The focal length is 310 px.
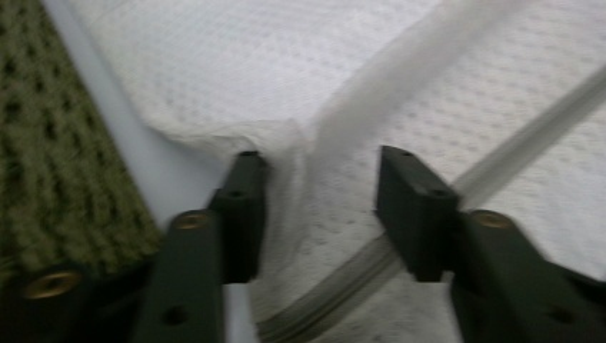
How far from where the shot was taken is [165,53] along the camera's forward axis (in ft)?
0.515

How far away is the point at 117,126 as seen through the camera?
0.144 m

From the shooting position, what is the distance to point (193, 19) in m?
0.158

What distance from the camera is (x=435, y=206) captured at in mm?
72

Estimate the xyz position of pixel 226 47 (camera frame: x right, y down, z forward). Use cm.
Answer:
(-3.7, -6.1, 15.2)

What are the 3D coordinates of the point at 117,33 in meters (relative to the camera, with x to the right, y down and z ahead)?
(-0.098, -0.073, 0.164)

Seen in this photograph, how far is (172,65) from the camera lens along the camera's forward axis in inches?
6.10

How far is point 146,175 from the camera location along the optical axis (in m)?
0.135

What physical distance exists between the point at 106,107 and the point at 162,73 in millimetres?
31

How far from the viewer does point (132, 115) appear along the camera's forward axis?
14.5cm

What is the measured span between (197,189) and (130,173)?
3.6 cm

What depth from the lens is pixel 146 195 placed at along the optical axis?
132mm
